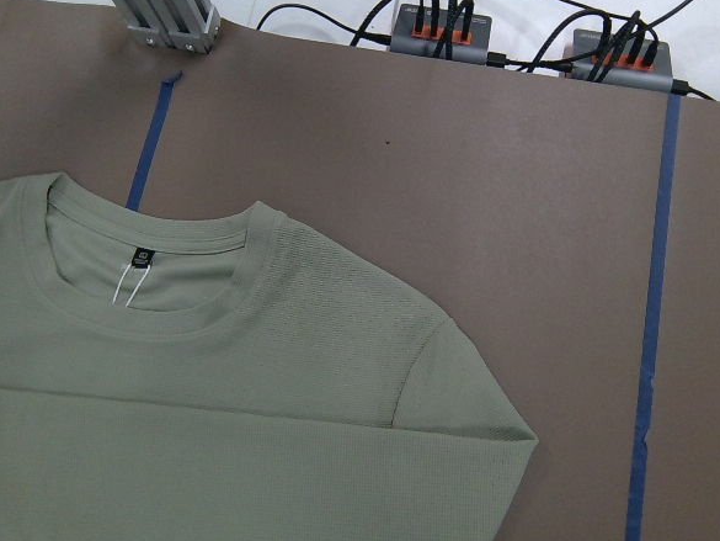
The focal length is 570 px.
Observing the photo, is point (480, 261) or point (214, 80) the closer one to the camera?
point (480, 261)

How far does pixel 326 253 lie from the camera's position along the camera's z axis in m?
0.429

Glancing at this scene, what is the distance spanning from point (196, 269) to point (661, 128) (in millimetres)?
376

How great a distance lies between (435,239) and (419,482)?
0.568ft

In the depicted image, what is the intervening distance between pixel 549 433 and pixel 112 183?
1.239 ft

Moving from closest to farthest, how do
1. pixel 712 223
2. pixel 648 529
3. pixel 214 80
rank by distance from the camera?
pixel 648 529
pixel 712 223
pixel 214 80

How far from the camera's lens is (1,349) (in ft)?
1.391

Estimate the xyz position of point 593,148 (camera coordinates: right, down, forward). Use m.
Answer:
(0.182, -0.095, 0.439)

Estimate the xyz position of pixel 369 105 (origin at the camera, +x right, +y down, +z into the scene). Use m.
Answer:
(0.008, -0.133, 0.456)

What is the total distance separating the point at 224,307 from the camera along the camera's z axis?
16.69 inches

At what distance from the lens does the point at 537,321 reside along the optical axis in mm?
411

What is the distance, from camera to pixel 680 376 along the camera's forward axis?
15.65 inches

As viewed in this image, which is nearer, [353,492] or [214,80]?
[353,492]

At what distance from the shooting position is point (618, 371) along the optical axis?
0.401m

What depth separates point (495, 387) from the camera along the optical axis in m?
0.401

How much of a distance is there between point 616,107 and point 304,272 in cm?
27.8

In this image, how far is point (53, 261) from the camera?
43.8cm

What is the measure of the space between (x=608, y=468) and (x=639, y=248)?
160 mm

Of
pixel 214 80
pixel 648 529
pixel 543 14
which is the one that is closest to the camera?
pixel 648 529

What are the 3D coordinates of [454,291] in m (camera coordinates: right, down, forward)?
(0.070, 0.015, 0.419)

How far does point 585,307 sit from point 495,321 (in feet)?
0.218

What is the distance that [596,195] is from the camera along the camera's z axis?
0.430m

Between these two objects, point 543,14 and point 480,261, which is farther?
point 543,14
